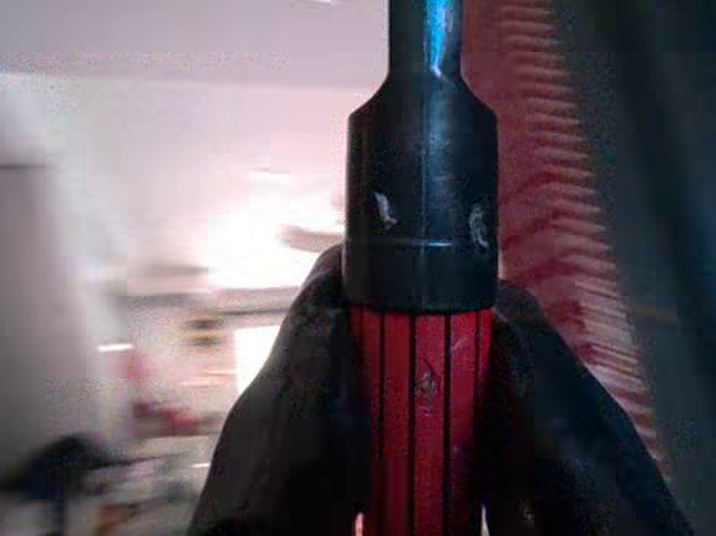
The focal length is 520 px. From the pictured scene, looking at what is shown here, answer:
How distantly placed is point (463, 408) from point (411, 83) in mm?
44

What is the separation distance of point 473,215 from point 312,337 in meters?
0.027

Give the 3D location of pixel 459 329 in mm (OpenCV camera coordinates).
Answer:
(14, 8, 69)

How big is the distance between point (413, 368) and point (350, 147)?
31 millimetres

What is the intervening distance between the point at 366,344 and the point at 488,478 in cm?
2.5

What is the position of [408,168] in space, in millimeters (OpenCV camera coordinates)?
(7, -13, 67)

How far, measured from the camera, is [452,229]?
0.068 meters

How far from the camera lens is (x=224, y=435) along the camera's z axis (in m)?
0.060

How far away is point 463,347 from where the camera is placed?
0.069 m

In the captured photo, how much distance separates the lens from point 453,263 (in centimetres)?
6.8

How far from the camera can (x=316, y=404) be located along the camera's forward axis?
0.060 m

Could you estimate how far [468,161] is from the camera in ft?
0.225

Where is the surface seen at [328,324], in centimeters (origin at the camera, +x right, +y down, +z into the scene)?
(-0.4, 0.7, 6.8)

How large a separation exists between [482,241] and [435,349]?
16mm

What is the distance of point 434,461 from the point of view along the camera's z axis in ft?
0.230

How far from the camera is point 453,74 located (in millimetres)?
71

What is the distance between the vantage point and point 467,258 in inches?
2.69
